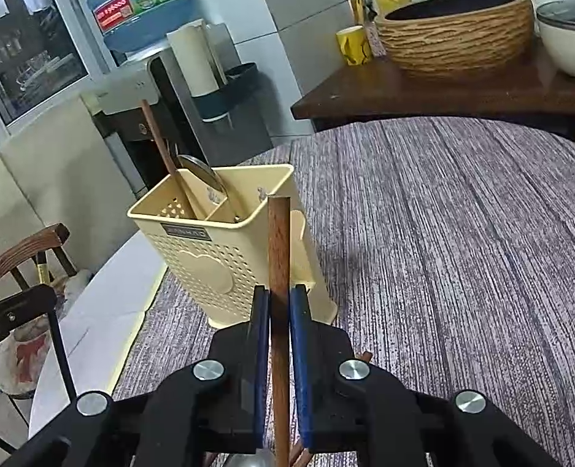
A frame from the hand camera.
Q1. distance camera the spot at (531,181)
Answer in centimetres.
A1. 38.0 centimetres

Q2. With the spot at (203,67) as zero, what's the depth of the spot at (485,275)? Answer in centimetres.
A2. -44.9 centimetres

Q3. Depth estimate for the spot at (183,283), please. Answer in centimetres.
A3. 35.4 centimetres

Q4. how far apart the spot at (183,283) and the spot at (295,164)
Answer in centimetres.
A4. 32.8 centimetres

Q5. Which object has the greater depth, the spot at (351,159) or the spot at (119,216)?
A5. the spot at (119,216)

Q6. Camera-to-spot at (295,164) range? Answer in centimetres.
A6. 61.5 centimetres

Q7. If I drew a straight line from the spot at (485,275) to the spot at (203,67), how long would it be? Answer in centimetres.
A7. 70.8 centimetres

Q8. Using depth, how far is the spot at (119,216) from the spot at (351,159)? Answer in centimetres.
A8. 80.5 centimetres

